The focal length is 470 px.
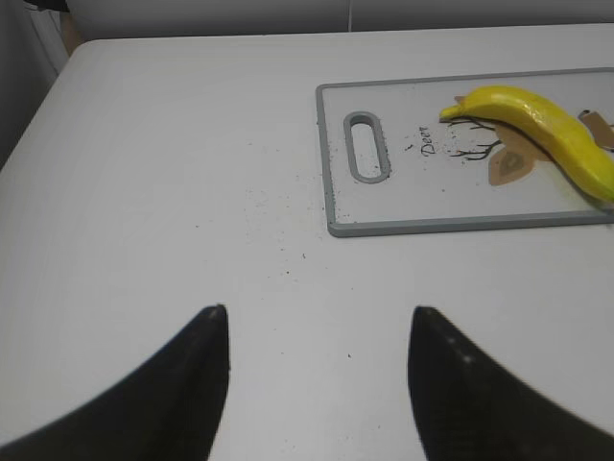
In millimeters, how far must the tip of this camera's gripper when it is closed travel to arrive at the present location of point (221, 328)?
26

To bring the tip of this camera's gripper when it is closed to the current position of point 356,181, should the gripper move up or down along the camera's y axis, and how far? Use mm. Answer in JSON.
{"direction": "up", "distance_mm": 67}

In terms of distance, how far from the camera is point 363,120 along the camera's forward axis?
0.530 meters

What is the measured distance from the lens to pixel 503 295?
1.267ft

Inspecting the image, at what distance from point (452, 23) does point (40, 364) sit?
66.1cm

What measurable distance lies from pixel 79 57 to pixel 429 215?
0.514 meters

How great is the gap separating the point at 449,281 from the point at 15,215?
0.410 m

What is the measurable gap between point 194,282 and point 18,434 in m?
0.159

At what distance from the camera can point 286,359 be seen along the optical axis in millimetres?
357

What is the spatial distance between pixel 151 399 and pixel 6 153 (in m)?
0.620

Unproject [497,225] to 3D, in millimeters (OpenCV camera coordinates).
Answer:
(170, 8, 429)

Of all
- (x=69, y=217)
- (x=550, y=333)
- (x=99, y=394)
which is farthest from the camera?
(x=69, y=217)

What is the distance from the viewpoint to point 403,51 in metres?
0.619

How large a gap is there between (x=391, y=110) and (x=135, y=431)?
508 millimetres

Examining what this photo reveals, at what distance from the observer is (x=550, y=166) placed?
470 millimetres

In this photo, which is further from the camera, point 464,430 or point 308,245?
point 308,245

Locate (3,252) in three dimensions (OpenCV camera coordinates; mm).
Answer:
(-279, 32, 432)

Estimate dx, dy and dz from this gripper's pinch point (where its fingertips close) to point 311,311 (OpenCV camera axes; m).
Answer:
(-0.001, 0.045, 0.263)

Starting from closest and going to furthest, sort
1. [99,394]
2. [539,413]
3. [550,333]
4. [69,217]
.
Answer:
[539,413]
[99,394]
[550,333]
[69,217]

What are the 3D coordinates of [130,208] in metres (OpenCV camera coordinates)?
(-0.174, -0.007, 0.460)

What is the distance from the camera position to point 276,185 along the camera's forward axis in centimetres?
47.4

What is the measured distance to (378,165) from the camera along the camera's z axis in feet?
1.589

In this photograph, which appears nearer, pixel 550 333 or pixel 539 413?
pixel 539 413

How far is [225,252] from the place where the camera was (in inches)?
16.67

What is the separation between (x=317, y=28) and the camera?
69.8 centimetres

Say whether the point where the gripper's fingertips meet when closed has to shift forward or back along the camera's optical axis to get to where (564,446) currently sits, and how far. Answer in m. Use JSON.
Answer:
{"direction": "back", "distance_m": 0.056}

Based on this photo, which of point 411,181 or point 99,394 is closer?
point 99,394
